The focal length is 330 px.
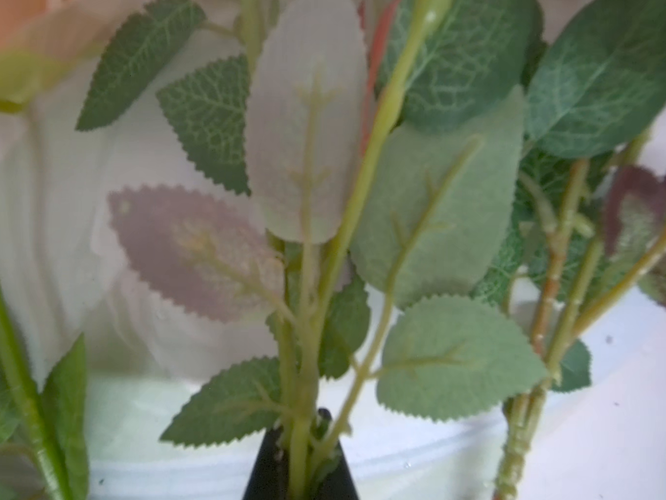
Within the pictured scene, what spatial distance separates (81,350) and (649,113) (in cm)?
15.1

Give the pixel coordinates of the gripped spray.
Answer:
(300, 398)

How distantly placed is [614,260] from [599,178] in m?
0.021

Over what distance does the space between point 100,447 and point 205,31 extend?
4.91 inches

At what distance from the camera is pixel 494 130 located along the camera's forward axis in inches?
2.79

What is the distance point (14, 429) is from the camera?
0.289 feet

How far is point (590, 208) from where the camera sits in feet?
0.308

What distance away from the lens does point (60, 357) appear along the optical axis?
0.094 meters

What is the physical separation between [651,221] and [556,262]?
22mm

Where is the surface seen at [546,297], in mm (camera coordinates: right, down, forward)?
(60, 12, 100)

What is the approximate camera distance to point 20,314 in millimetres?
90

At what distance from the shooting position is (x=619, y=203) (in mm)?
91

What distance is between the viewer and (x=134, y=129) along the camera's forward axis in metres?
0.091

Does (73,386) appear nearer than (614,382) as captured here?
Yes

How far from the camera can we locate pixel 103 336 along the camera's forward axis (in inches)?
3.79

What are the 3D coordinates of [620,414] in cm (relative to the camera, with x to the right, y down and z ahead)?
(10.2, 5.5, 13.0)

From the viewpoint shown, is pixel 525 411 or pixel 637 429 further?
pixel 637 429

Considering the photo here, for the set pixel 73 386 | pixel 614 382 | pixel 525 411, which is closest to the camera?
pixel 73 386
